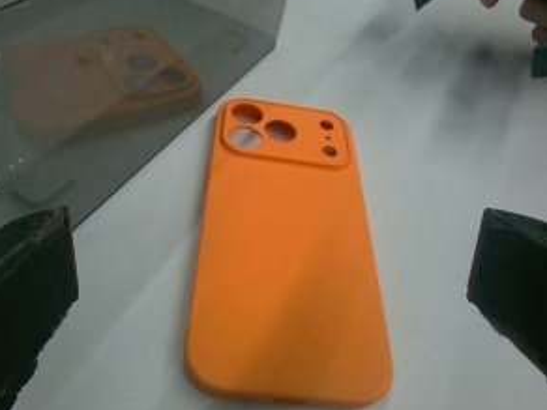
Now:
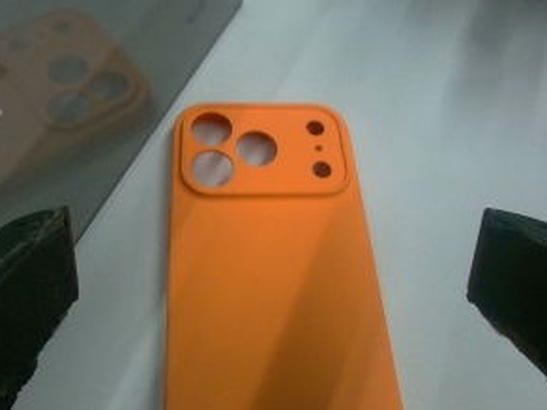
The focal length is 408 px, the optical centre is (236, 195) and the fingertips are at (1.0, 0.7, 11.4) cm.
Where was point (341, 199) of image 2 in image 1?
[344, 173]
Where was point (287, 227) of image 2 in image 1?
[300, 184]
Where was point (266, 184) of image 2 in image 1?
[287, 153]
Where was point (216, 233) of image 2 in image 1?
[245, 179]
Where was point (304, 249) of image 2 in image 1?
[312, 201]
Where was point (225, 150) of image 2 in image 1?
[257, 128]
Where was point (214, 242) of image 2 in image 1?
[243, 185]
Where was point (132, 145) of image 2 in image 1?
[183, 120]
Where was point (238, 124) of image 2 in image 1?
[268, 114]
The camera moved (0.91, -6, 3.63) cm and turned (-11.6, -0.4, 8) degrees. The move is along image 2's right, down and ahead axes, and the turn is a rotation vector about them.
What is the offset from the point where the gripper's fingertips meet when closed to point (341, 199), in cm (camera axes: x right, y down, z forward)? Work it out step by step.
Same point in image 1: (344, 173)
Lens distortion: small
Without the rotation = (344, 173) rotated by (11.6, 0.4, -8) degrees = (341, 72)
Shift in y = 72 - 199 = -127 px
Pixels from centre = 72 - 195 = -123 px
Depth = (focal length × move down - pixels from centre × move ahead) / shift = (408 × (-6) - (-123) × 3.63) / (-127) = (-2448 - (-446.49)) / (-127) = -2001.51 / (-127) = 15.8 cm
Right of the camera = (x - centre x) × depth / focal length = (341 - 236) × 15.8 / 408 = 4.1 cm
Down from the camera = (y - centre y) × depth / focal length = (199 - 195) × 15.8 / 408 = 0.2 cm
From the fingertips = (right, down, depth) - fingertips = (4.1, 0.2, 15.8) - (1.0, 0.7, 11.4) = (3.1, -0.5, 4.4) cm
Would closing now pinch that exact spot? no
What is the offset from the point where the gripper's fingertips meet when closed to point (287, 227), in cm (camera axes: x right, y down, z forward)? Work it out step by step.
Same point in image 1: (300, 184)
Lens distortion: small
Without the rotation = (300, 184) rotated by (11.6, 0.4, -8) degrees = (297, 91)
Shift in y = 91 - 227 = -136 px
Pixels from centre = 91 - 195 = -104 px
Depth = (focal length × move down - pixels from centre × move ahead) / shift = (408 × (-6) - (-104) × 3.63) / (-136) = (-2448 - (-377.52)) / (-136) = -2070.48 / (-136) = 15.2 cm
Right of the camera = (x - centre x) × depth / focal length = (287 - 236) × 15.2 / 408 = 1.9 cm
Down from the camera = (y - centre y) × depth / focal length = (227 - 195) × 15.2 / 408 = 1.2 cm
From the fingertips = (right, down, depth) - fingertips = (1.9, 1.2, 15.2) - (1.0, 0.7, 11.4) = (0.9, 0.5, 3.8) cm
Would closing now pinch that exact spot? no
